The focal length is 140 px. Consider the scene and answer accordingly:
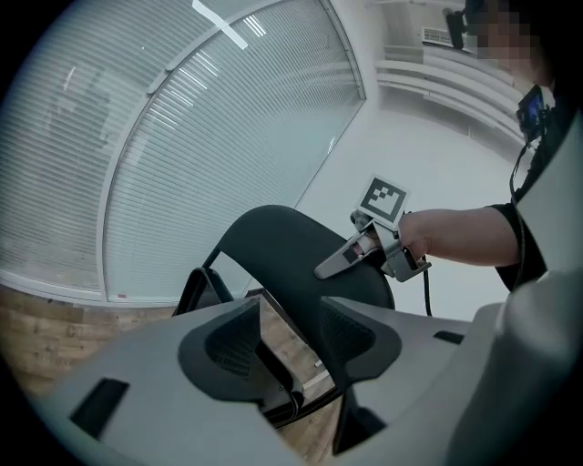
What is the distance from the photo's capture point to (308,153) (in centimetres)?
90.3

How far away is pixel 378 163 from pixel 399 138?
1.151 ft

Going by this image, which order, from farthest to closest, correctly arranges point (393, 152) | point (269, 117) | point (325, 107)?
1. point (393, 152)
2. point (325, 107)
3. point (269, 117)

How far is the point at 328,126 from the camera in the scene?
0.88m

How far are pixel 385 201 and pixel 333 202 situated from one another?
89.1cm

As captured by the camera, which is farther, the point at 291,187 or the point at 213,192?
the point at 291,187

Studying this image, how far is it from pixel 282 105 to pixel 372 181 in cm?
76.7

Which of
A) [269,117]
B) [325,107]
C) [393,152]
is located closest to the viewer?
[269,117]

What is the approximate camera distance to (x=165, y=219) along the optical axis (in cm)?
52.1

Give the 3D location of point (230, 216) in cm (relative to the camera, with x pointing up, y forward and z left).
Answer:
(9.6, 77.1, 36.1)

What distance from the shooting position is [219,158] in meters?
0.56

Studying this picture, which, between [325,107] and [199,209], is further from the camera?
[325,107]

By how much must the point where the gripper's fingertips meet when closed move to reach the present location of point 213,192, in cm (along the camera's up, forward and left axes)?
(25.7, 52.4, 40.3)

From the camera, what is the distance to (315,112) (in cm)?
73.6

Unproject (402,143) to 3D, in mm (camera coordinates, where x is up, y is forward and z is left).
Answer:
(745, 840, -927)

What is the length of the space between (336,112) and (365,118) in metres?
0.41

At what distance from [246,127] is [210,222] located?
53.1cm

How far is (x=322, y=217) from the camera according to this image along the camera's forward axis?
103.2 cm

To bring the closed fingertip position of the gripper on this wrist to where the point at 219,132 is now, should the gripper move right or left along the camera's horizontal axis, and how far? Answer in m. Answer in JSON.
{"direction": "left", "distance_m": 0.330}

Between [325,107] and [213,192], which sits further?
[325,107]

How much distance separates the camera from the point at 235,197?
73.1 cm

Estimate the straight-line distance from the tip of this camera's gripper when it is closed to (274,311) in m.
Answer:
1.43

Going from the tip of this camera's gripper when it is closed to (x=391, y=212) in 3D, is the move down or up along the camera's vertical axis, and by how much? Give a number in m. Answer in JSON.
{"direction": "up", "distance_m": 0.080}

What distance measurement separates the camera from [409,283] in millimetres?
689

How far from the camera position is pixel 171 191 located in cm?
48.9

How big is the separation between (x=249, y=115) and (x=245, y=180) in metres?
0.34

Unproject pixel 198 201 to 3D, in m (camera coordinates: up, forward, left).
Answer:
(0.153, 0.601, 0.463)
